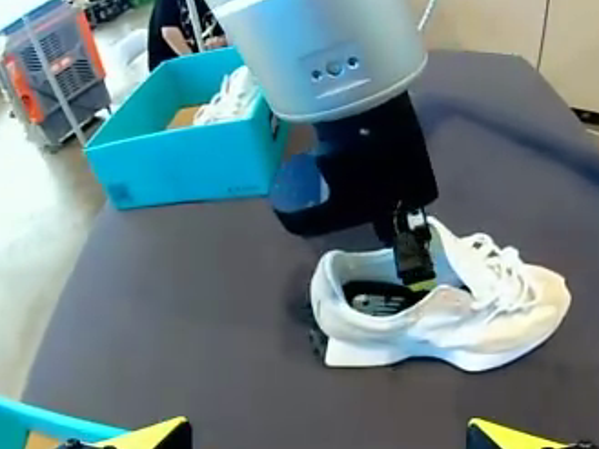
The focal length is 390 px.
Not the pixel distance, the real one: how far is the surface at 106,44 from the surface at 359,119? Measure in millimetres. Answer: Around 5669 mm.
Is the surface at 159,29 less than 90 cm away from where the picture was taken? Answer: nope
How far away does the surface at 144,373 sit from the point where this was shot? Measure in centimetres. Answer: Roughly 41.4 cm from the viewpoint.
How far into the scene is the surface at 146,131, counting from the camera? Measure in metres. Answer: It's 0.755 m away.
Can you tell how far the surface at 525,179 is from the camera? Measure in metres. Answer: Roughly 0.556 m.
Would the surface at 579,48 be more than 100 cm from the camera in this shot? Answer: yep
